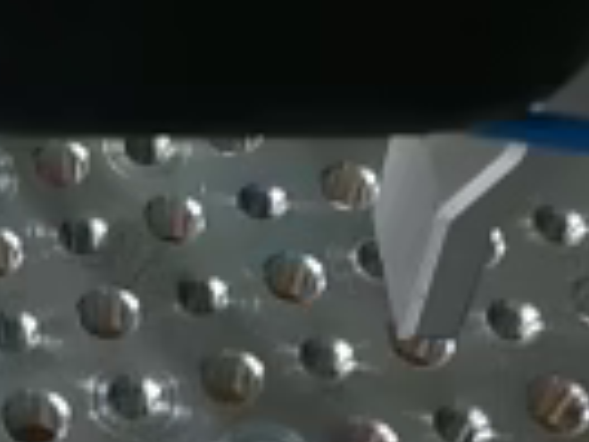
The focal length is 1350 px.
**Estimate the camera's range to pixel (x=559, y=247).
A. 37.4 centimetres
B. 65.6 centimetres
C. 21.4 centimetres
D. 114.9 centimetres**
C

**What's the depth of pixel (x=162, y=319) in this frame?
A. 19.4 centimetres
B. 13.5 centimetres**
A

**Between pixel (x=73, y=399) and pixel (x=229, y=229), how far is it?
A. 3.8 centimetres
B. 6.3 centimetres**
A

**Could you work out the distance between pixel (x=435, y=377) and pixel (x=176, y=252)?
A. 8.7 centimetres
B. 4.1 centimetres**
B

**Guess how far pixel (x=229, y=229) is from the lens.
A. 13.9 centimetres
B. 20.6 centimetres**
B

